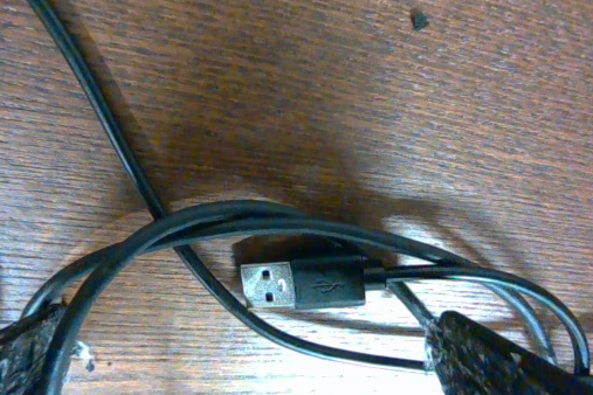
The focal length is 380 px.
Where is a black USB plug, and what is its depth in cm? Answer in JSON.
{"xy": [304, 284], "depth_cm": 9.5}
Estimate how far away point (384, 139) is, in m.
0.09
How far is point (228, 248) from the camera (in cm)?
9.6
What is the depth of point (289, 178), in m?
0.09
